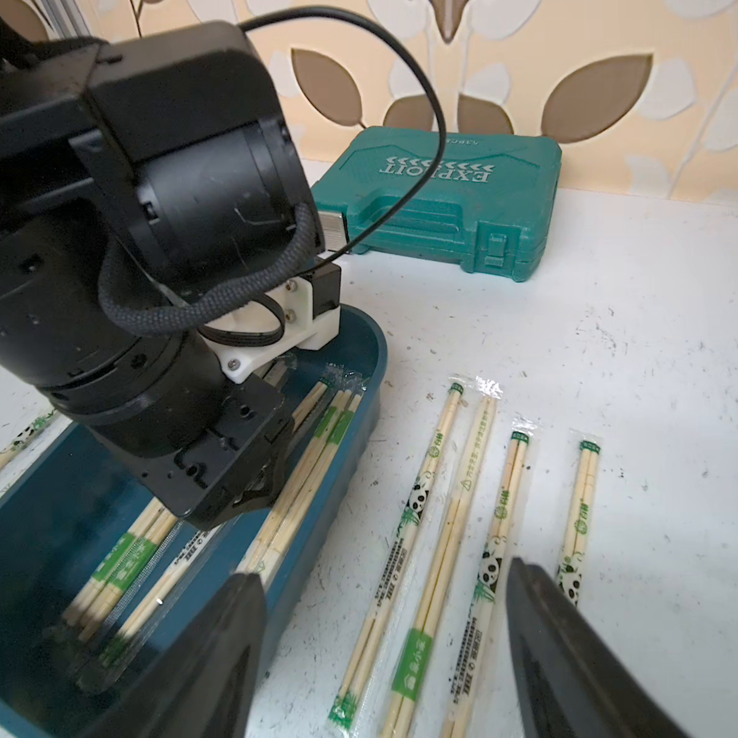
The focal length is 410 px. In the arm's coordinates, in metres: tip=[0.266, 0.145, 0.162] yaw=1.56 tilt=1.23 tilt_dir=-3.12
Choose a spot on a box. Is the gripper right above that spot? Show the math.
Box: at (321, 511)
Spot straight below the gripper: (407, 700)
Gap right in the picture ≈ -0.039 m
Gap up in the picture ≈ 0.067 m
Picture right, in the arm's axes = (cos(yaw), sin(yaw)) = (cos(1.56), sin(1.56)) = (0.011, 1.000)
Picture up, in the arm's axes = (-sin(yaw), cos(yaw)) = (-1.000, 0.011)
Move = gap right × picture right + gap up × picture up = -0.039 × (0.011, 1.000) + 0.067 × (-1.000, 0.011) = (-0.067, -0.038) m
New position = tip + move = (0.266, 0.145) + (-0.067, -0.038) = (0.199, 0.107) m
Length of the move = √((-0.067)² + (-0.038)²) = 0.077 m
Lined up (within 0.02 m)? 0.077 ≥ 0.02, so no
